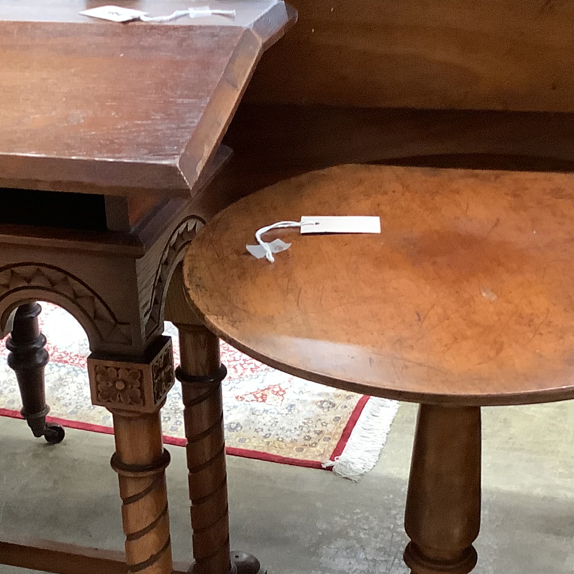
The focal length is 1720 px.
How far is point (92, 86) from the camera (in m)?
1.567
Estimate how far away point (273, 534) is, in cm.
240.7
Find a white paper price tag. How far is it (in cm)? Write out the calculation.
Location: (148, 16)
Endpoints: (82, 14), (234, 12)
Size in pixels = √((234 − 82)² + (14 − 12)²) = 152 px
Real size ≈ 14.9 cm
Depth = focal length × real size / size in pixels = 1720 × 14.9 / 152 = 168.6 cm
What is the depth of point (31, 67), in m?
1.607
